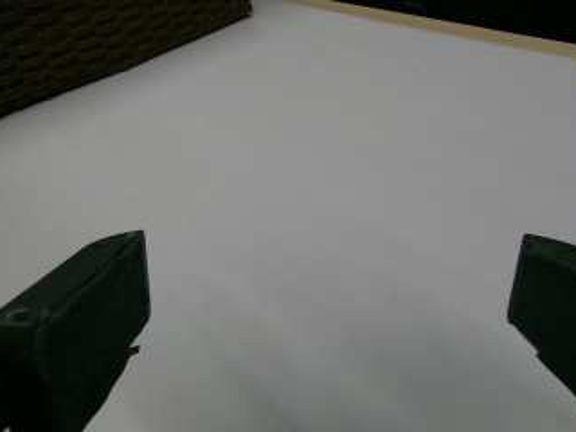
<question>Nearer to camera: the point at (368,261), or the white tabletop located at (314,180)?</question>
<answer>the point at (368,261)</answer>
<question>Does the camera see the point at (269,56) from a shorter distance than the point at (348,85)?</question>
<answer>no</answer>
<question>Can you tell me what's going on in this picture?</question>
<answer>A gripper's two dark fingers are open over a mostly bare white surface, with part of a brown woven object in the top left corner.</answer>
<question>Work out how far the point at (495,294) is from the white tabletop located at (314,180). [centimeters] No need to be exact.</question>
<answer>The distance is about 12 centimetres.</answer>
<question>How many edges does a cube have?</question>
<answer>Twelve edges</answer>
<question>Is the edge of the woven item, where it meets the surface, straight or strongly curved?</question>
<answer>Roughly straight</answer>
